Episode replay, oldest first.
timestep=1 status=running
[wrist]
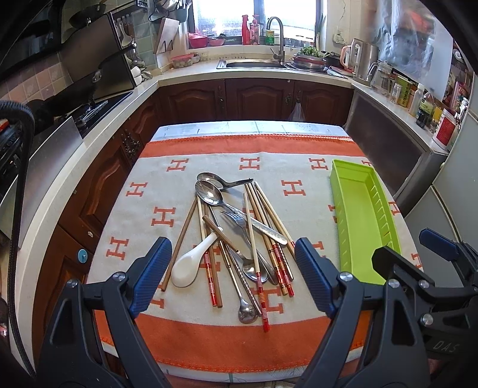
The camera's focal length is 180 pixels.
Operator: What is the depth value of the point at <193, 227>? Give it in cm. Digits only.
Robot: 31.6
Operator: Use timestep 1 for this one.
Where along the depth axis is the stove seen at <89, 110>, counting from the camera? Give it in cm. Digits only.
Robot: 54.1
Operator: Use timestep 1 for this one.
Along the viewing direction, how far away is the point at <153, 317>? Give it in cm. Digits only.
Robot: 20.4
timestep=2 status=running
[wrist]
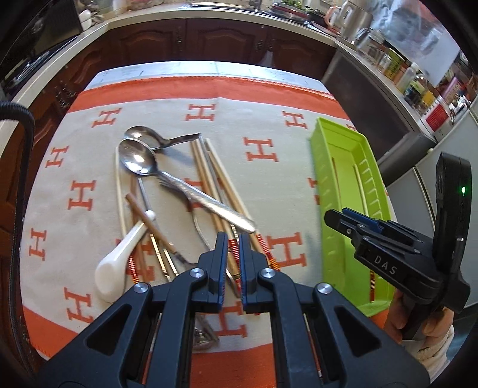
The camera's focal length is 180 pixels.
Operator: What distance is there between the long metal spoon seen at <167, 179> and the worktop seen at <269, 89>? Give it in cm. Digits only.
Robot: 29.7
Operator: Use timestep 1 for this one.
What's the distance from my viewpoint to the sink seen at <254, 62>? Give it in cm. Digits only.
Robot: 103.5
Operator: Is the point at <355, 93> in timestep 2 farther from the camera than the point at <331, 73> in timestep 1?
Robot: No.
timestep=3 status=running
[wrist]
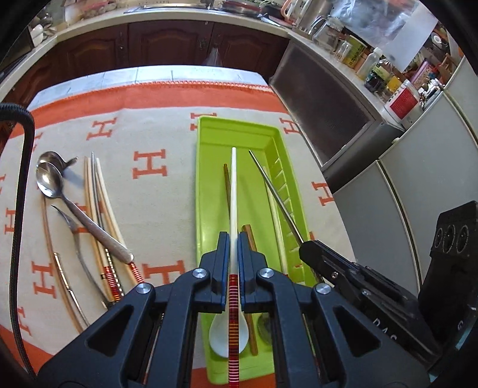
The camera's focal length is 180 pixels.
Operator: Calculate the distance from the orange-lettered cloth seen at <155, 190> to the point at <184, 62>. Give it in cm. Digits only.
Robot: 76.6
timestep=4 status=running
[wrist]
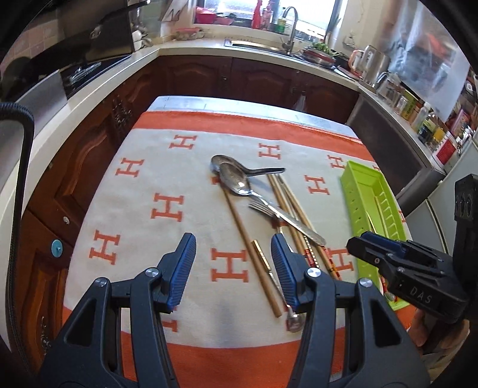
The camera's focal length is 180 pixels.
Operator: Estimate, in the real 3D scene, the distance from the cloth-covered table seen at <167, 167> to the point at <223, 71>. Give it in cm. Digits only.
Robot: 68.6
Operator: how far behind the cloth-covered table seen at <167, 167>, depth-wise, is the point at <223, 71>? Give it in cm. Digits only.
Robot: 44.6
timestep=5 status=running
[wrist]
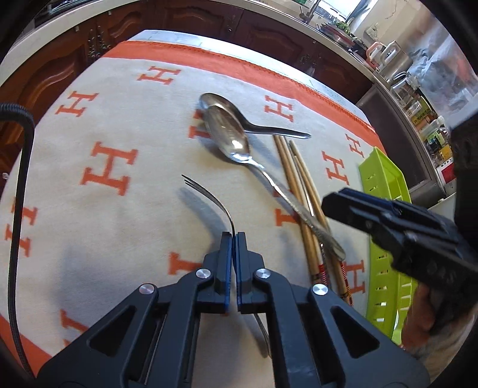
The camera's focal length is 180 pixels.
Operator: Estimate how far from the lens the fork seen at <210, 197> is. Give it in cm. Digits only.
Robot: 14.8
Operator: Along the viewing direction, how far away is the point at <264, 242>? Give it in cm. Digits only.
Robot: 14.7
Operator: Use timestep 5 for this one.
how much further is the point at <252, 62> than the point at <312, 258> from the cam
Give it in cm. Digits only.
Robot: 15.4
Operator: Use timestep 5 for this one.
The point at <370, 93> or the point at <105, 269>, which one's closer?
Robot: point at <105, 269>
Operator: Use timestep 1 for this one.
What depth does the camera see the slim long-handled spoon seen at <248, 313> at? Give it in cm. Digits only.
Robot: 21.2
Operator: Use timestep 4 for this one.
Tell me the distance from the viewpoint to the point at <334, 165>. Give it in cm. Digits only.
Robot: 37.9
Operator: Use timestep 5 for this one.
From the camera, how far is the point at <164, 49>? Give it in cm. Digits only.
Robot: 23.7
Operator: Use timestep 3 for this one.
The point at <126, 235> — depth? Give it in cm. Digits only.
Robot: 17.5
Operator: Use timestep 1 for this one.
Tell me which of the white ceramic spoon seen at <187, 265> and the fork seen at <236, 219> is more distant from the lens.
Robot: fork
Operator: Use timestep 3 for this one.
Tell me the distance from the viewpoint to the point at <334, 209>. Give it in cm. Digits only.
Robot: 27.2
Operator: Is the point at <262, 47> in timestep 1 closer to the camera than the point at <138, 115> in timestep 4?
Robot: No.
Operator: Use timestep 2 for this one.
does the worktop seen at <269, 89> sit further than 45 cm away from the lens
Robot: No.
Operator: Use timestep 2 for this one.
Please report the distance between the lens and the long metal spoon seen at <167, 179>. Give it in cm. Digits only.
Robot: 21.7
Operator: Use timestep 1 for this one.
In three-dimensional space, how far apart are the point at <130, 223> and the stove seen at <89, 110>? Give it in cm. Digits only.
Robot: 60.4
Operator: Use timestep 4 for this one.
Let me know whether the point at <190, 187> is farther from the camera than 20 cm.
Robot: Yes.
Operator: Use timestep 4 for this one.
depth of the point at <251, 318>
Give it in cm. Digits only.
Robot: 17.6
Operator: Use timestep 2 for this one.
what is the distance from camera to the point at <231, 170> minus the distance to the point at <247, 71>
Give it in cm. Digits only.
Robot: -15.4
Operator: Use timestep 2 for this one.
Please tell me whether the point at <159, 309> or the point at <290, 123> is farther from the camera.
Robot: point at <290, 123>
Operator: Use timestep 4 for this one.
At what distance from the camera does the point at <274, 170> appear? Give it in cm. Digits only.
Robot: 30.1
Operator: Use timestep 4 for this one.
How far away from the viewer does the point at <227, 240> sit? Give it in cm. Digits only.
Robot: 23.9
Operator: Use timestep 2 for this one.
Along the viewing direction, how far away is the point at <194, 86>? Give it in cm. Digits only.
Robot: 32.2
